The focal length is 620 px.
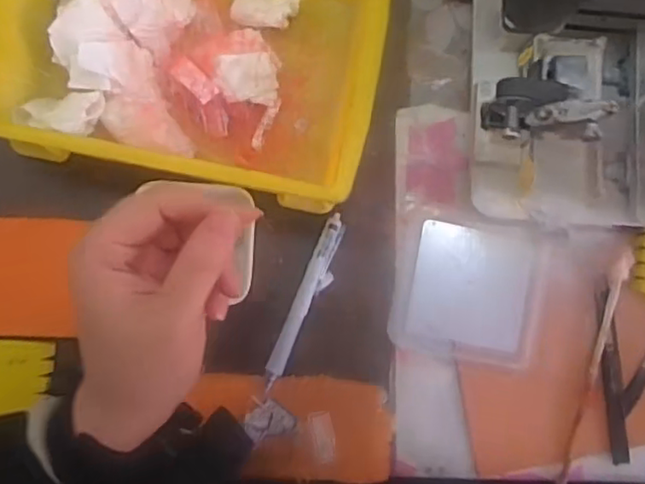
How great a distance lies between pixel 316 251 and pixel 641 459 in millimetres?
279

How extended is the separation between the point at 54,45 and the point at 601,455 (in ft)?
1.557

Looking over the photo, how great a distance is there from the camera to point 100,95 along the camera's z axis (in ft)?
1.394

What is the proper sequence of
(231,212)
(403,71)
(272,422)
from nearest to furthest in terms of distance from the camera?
(231,212) → (272,422) → (403,71)

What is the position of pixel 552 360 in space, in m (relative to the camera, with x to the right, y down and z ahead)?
(0.168, 0.087, 0.454)

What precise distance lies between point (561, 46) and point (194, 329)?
0.329 meters

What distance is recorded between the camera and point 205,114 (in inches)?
17.24

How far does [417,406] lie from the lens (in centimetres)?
44.6

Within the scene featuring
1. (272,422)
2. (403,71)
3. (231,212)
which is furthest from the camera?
(403,71)

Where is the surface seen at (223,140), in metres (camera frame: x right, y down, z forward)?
(-0.069, -0.072, 0.438)

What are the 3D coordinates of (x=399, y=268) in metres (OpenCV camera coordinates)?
(0.057, 0.020, 0.455)

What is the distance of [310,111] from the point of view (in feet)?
1.500

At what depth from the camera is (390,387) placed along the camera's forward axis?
1.466 ft

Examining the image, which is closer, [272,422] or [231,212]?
[231,212]

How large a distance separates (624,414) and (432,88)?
27.9 centimetres

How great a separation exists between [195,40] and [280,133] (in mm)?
89

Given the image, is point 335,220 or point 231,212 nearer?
point 231,212

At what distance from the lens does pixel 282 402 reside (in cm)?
43.0

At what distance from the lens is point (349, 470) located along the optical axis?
1.386 feet

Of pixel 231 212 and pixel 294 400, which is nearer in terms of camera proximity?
pixel 231 212

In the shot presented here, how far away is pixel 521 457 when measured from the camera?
0.446 m

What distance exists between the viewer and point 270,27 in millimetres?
448

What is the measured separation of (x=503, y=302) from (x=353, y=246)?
118 mm
